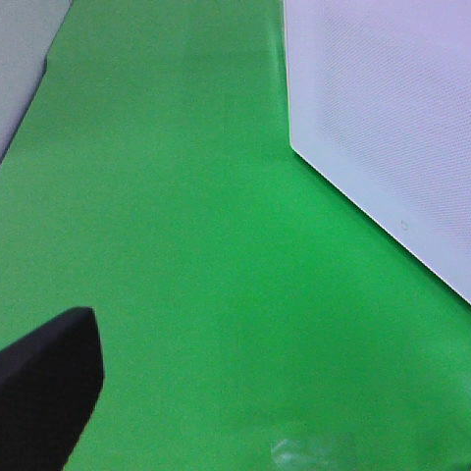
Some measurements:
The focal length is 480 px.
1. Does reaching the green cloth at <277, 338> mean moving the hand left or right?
left
